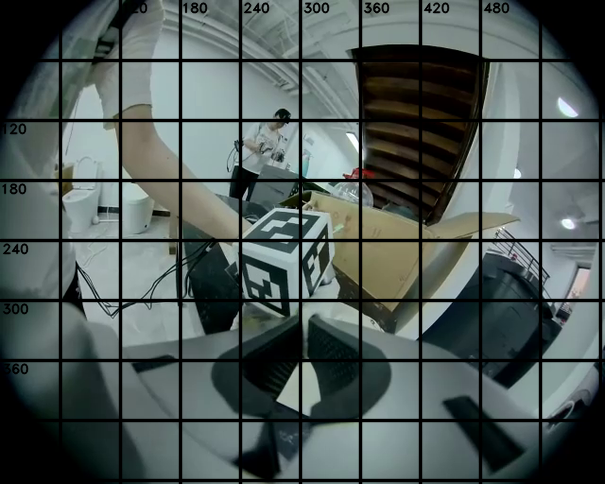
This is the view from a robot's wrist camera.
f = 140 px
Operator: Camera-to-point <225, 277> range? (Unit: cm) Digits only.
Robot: 25.7
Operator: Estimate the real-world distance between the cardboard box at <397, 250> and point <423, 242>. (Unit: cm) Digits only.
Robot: 8.2
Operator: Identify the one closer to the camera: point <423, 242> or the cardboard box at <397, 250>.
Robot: point <423, 242>
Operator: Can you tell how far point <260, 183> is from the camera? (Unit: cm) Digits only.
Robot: 118.1
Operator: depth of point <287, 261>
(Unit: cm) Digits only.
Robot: 8.5
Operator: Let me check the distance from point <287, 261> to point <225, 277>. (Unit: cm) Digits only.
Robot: 23.3
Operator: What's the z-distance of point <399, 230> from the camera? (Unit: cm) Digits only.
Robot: 39.2
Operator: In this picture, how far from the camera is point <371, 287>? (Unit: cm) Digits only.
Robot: 48.7
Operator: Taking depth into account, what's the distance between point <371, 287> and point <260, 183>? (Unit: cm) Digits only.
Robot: 118.0
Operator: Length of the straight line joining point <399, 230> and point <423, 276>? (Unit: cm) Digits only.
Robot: 58.9
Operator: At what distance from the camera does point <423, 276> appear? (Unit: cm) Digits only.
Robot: 71.7
